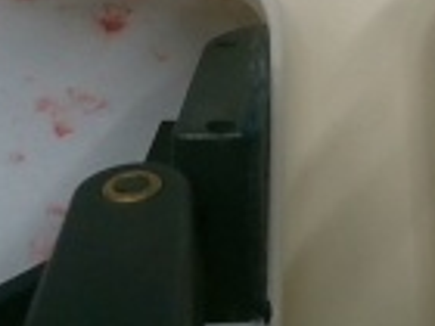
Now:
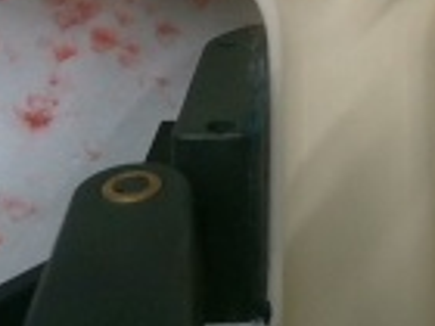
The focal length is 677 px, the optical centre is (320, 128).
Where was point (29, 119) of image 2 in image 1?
[105, 25]
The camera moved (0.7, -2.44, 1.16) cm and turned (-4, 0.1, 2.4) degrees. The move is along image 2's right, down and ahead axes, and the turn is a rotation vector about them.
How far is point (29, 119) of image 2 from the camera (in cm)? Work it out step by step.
In image 1: (105, 25)
Lens distortion: small
Corrected for the turn = (105, 25) rotated by (4, -0.1, -2.4) degrees = (96, -15)
Shift in y = -15 - 119 = -134 px
Pixels from centre = -15 - 128 = -143 px
Depth = (focal length · move down - pixels from centre · move ahead) / shift = (677 · (-2.44) - (-143) · 1.16) / (-134) = (-1651.88 - (-165.88)) / (-134) = -1486 / (-134) = 11.1 cm
